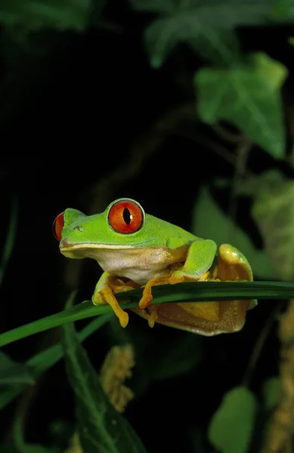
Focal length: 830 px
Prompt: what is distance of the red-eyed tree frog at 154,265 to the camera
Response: 21.6 centimetres

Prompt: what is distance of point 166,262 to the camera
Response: 21.7 centimetres

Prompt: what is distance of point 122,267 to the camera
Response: 21.3 centimetres

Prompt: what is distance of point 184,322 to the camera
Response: 22.4 centimetres

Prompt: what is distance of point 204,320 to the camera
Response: 22.2 centimetres

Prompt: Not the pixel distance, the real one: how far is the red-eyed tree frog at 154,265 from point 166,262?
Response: 0.3 centimetres

